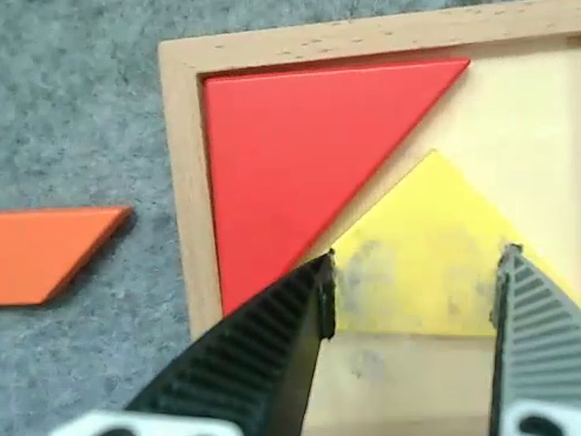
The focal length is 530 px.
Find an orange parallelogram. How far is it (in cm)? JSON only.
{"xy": [41, 251], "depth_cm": 14.3}
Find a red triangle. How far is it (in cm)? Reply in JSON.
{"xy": [296, 141], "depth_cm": 14.0}
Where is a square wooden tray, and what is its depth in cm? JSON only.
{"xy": [183, 209], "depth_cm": 14.3}
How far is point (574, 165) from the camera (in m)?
0.15
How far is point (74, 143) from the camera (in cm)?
15.1
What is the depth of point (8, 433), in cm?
15.7
